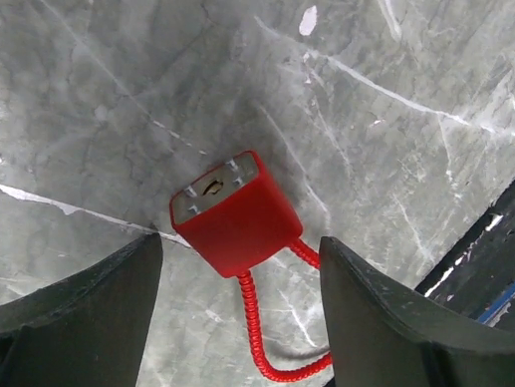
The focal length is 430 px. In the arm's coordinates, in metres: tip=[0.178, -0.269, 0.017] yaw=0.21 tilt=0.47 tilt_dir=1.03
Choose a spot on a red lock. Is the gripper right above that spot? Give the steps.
Red lock: at (234, 218)
Spot straight below the gripper: (238, 242)
Error right in the image ~ -0.004 m
Error up in the image ~ 0.016 m
Image right, in the arm's axes = (cos(yaw), sin(yaw)) = (cos(0.21), sin(0.21)) = (0.978, 0.208)
Image up, in the arm's axes = (-sin(yaw), cos(yaw)) = (-0.208, 0.978)
Move = error right * image right + error up * image up = -0.004 * (0.978, 0.208) + 0.016 * (-0.208, 0.978) = (-0.007, 0.015) m
Target = tip + move = (0.178, -0.269) + (-0.007, 0.015) = (0.171, -0.254) m
Length of the move = sqrt((-0.007)**2 + 0.015**2) = 0.017 m
Lined up (within 0.02 m)? 0.017 < 0.02, so yes
